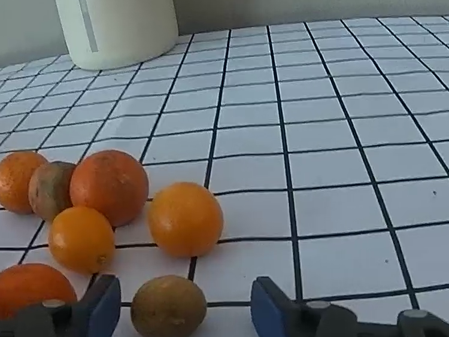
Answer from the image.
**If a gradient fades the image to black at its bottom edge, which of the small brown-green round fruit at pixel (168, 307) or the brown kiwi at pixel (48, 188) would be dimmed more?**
the small brown-green round fruit

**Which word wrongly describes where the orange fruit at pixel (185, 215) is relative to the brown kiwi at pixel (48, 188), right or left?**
left

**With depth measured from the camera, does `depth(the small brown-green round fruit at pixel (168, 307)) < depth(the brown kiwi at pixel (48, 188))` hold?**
yes

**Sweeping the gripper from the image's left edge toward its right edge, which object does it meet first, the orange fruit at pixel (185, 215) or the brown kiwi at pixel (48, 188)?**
the brown kiwi

